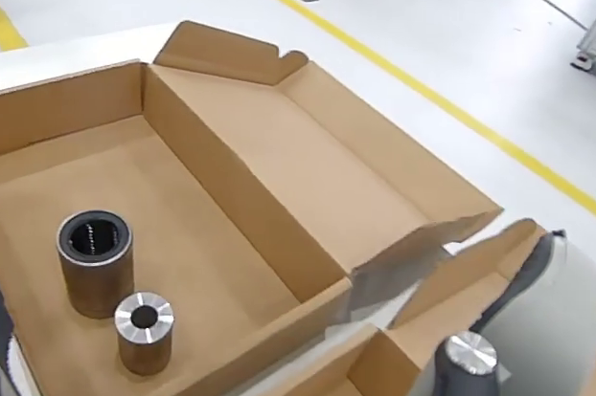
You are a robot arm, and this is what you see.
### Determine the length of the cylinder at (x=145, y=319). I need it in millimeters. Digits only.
59

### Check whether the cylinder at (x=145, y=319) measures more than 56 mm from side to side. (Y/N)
N

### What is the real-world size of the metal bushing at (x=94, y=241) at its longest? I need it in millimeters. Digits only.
82

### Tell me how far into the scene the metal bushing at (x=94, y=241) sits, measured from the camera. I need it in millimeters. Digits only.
328

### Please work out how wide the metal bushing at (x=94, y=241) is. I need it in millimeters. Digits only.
46

